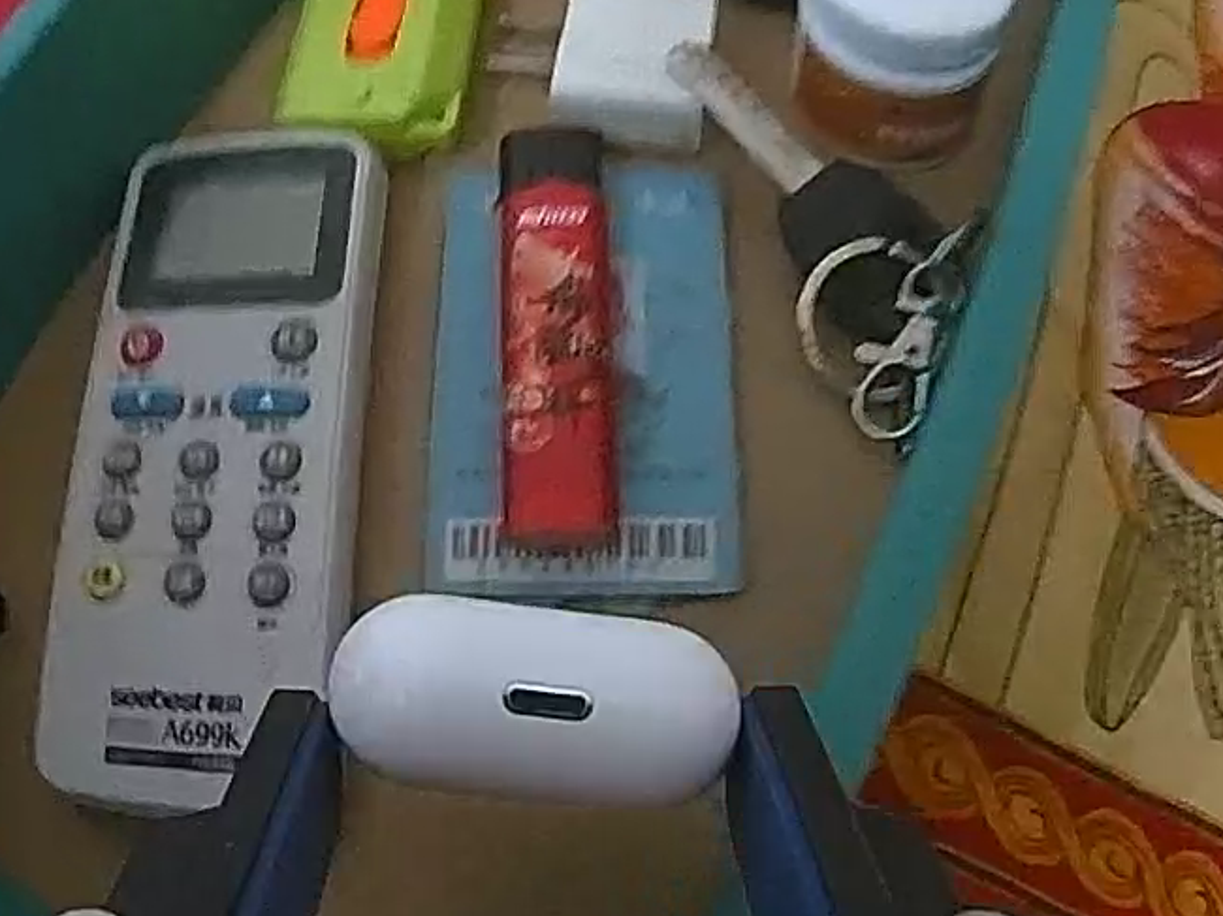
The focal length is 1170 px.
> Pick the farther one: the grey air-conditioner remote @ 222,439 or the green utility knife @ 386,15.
It's the green utility knife.
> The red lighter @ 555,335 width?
Around 2 centimeters, I'd say.
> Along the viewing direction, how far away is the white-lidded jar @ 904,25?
Estimated at 18 centimeters.
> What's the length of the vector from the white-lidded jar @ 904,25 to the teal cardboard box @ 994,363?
Somewhere around 7 centimeters.
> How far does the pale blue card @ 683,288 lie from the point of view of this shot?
About 20 centimeters from the camera.
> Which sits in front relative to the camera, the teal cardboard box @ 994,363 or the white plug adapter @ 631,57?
That's the teal cardboard box.
